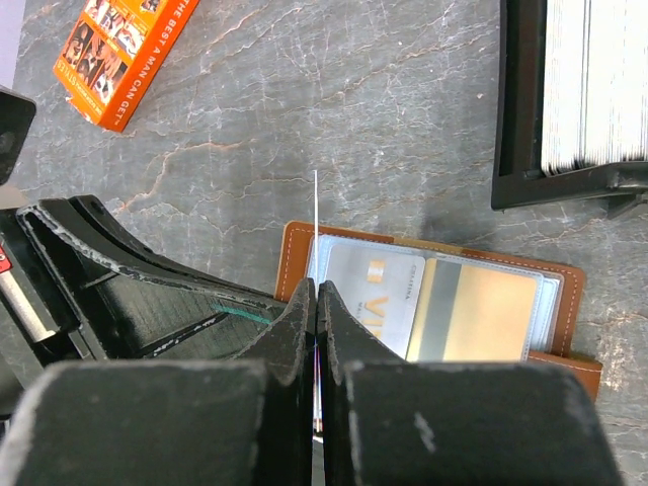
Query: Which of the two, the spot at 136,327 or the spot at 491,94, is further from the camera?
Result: spot at 491,94
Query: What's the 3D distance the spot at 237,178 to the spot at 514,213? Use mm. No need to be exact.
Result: 192
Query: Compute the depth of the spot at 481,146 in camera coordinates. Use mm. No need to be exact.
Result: 223
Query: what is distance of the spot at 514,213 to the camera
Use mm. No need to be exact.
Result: 213
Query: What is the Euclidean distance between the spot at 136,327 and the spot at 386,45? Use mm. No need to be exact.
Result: 220
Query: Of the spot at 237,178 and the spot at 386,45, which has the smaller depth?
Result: spot at 386,45
